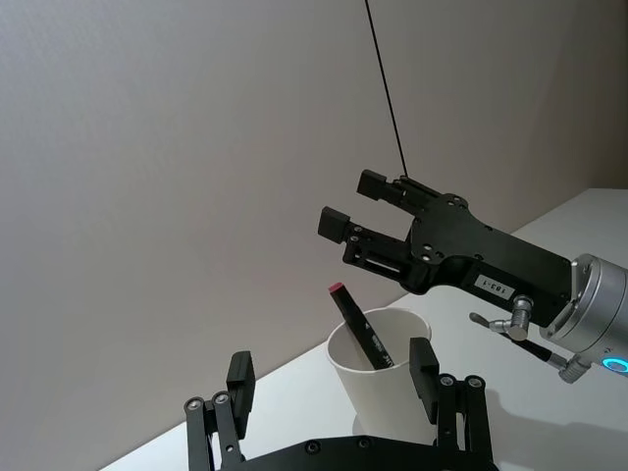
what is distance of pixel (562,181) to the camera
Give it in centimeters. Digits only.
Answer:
73.0
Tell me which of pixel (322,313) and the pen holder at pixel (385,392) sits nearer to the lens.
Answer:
pen holder at pixel (385,392)
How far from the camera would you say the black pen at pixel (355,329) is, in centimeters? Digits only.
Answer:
33.0
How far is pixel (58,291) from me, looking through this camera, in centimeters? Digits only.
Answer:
38.3
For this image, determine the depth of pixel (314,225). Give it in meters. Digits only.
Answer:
0.510
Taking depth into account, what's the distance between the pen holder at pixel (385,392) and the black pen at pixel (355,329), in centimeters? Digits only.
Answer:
5.7
